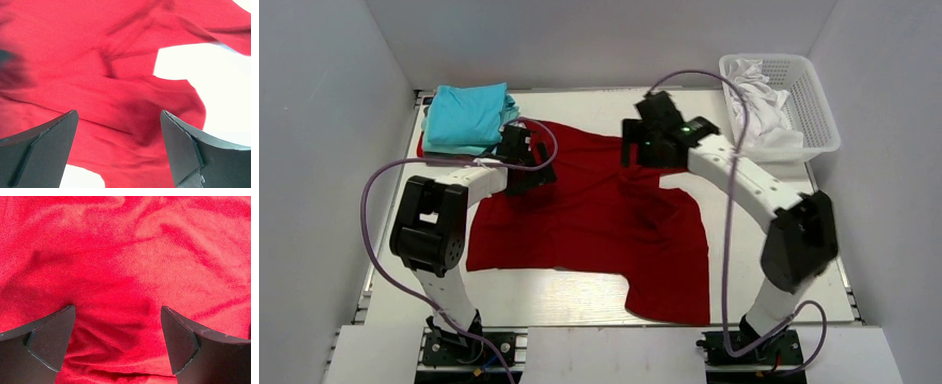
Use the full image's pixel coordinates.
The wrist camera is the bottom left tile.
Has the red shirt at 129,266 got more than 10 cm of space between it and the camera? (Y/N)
Y
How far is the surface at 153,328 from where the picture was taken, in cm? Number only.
18.2
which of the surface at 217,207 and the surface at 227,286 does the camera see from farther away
surface at 227,286
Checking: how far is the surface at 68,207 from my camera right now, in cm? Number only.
12.1
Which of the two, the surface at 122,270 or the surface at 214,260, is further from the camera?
surface at 214,260
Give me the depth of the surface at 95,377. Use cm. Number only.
17.8
